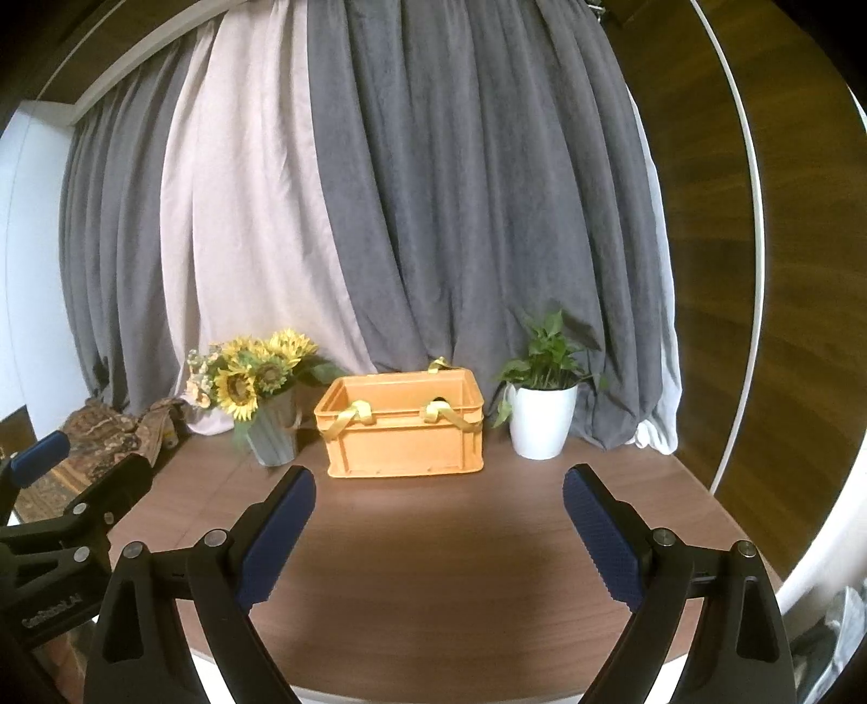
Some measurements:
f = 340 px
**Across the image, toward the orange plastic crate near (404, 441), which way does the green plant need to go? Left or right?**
left

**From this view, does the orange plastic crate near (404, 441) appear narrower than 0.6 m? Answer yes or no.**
yes

